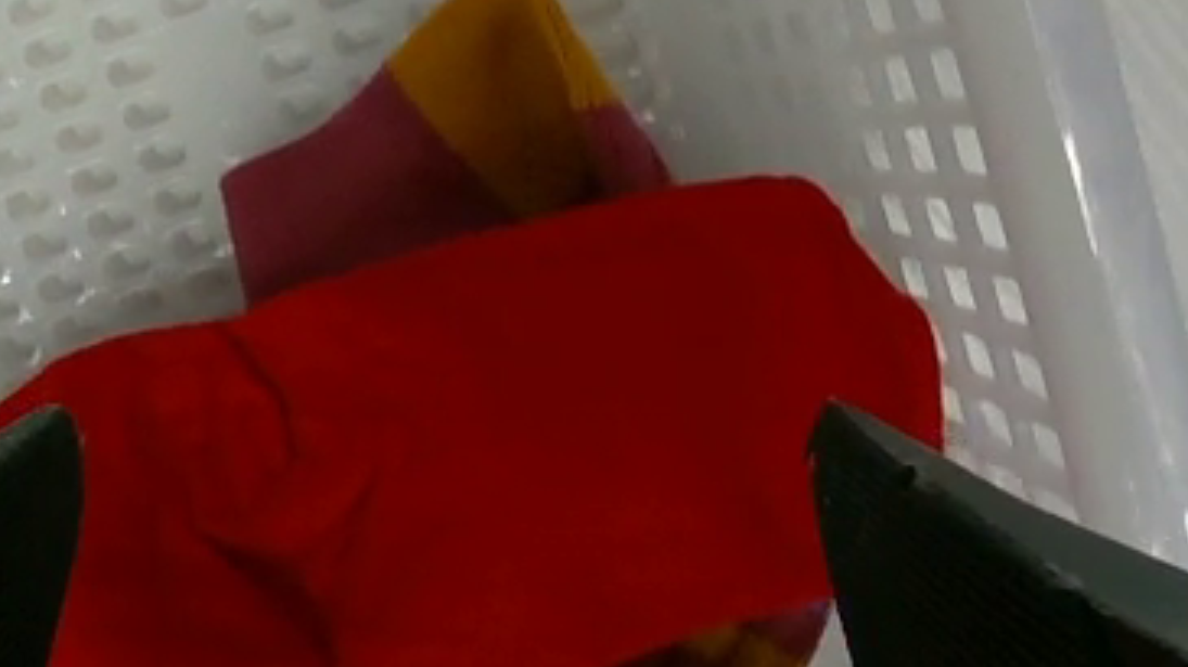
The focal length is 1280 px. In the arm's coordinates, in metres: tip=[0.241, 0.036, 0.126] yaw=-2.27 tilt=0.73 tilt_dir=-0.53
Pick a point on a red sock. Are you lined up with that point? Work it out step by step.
Red sock: at (496, 437)
Spot straight below the gripper: (493, 339)
Offset right in the picture ~ 0.001 m
Offset up in the picture ~ -0.016 m
Picture right, in the arm's axes = (cos(yaw), sin(yaw)) = (cos(-2.27), sin(-2.27)) = (-0.644, -0.765)
Picture up, in the arm's axes = (-sin(yaw), cos(yaw)) = (0.765, -0.644)
Move = offset right * picture right + offset up * picture up = 0.001 * (-0.644, -0.765) + (-0.016) * (0.765, -0.644) = (-0.013, 0.010) m
Goal = tip + move = (0.241, 0.036) + (-0.013, 0.010) = (0.228, 0.046) m
Distance to move = sqrt((-0.013)**2 + 0.010**2) = 0.016 m
Lined up (within 0.02 m)? 0.016 < 0.02, so yes
